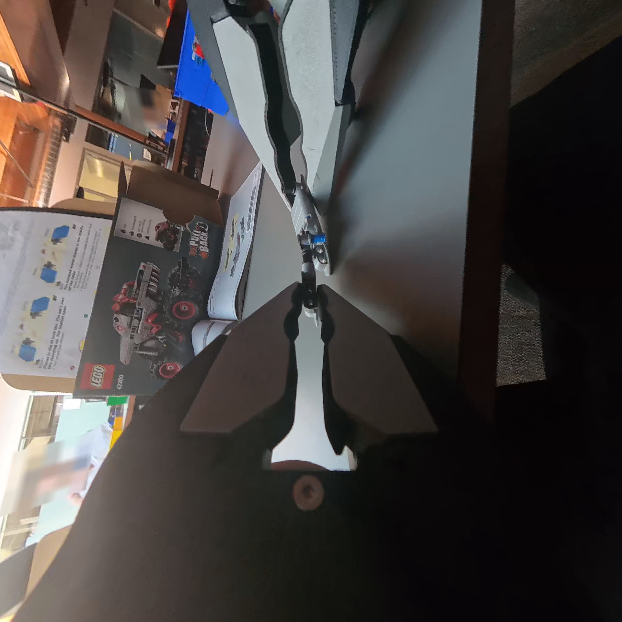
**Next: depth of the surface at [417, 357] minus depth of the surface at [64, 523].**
-121.2 in.

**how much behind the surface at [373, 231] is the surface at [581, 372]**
1.6 in.

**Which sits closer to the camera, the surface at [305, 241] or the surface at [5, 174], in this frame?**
The surface at [305, 241].

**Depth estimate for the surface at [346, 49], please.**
4.4 in.

